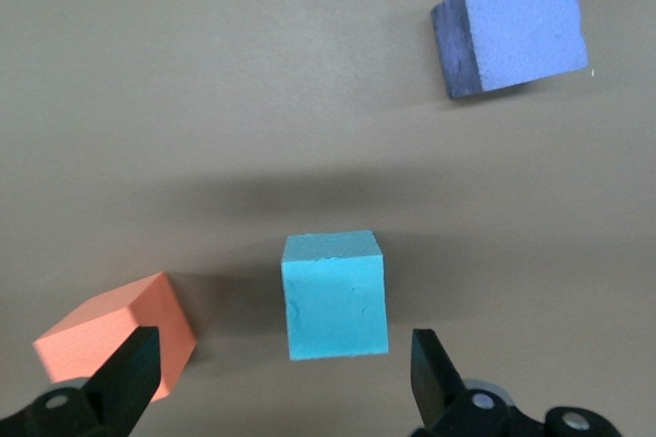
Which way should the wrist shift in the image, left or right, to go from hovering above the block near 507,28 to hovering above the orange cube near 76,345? left
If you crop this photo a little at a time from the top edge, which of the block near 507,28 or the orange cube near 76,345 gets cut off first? the block
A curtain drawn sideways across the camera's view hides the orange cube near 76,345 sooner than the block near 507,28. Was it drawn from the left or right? left
